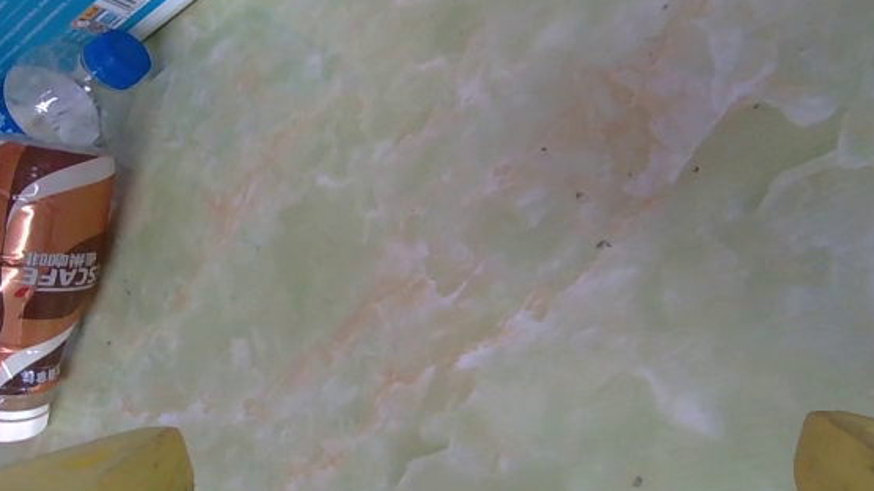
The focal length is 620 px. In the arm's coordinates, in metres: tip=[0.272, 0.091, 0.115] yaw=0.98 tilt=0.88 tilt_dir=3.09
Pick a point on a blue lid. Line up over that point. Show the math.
Blue lid: pixel (117, 59)
Going straight down, the gripper lands at: (680, 418)
Error right in the image: about -0.275 m
Error up in the image: about 0.190 m
Image right, in the arm's axes = (cos(yaw), sin(yaw)) = (cos(0.98), sin(0.98)) = (0.557, 0.830)
Image up, in the arm's axes = (-sin(yaw), cos(yaw)) = (-0.830, 0.557)
Move = error right * image right + error up * image up = -0.275 * (0.557, 0.830) + 0.190 * (-0.830, 0.557) = (-0.311, -0.122) m
New position = tip + move = (0.272, 0.091) + (-0.311, -0.122) = (-0.039, -0.031) m
Length of the move = sqrt((-0.311)^2 + (-0.122)^2) = 0.334 m
Lined up before the move (within 0.02 m)? 0.334 >= 0.02, so no
